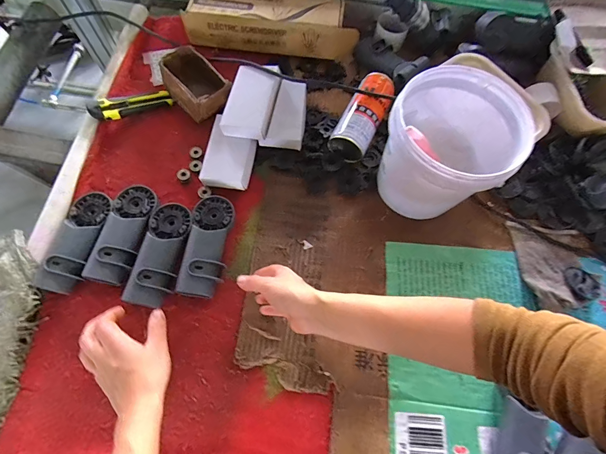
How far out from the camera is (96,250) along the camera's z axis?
48.2 centimetres

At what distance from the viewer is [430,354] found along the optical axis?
327 millimetres

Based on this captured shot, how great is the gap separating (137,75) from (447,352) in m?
0.700

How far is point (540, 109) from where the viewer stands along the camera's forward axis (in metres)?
0.550

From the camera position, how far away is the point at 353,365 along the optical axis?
1.557 ft

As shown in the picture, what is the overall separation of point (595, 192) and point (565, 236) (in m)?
0.095

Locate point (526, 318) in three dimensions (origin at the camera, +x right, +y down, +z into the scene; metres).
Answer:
(0.193, 0.079, 0.282)

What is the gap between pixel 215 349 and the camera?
47.4cm

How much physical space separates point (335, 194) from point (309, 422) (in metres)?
0.351

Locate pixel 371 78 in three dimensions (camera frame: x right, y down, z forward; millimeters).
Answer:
(123, -266, 586)

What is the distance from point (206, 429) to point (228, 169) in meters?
0.384

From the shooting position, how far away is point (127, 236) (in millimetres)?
496

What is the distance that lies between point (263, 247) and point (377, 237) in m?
0.190

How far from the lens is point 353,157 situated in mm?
581

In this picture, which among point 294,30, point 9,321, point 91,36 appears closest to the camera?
point 9,321

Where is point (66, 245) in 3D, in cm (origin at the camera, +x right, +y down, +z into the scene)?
(-35.4, 2.7, 48.9)

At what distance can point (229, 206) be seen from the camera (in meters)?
0.532

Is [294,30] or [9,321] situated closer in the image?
[9,321]

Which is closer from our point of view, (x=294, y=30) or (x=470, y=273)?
(x=470, y=273)

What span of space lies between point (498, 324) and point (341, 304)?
5.79 inches

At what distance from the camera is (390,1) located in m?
0.604

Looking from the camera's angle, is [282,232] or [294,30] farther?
[294,30]

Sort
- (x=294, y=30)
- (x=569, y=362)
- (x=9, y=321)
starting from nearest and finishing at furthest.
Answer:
(x=569, y=362) < (x=9, y=321) < (x=294, y=30)
